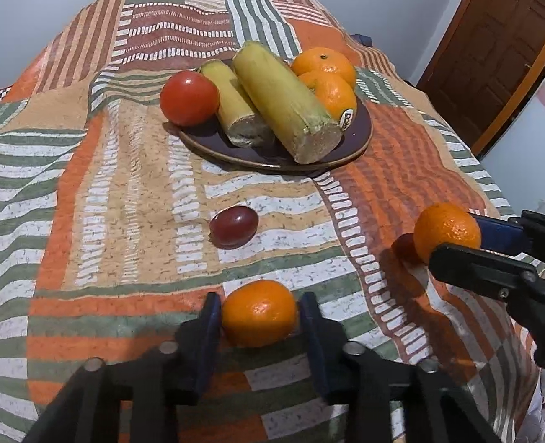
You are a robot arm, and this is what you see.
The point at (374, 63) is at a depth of 40 cm.
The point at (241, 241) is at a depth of 14 cm.
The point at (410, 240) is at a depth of 16 cm.
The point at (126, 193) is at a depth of 16 cm.
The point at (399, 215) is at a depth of 17 cm.
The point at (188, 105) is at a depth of 17 cm.
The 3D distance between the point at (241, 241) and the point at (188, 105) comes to 11 cm.
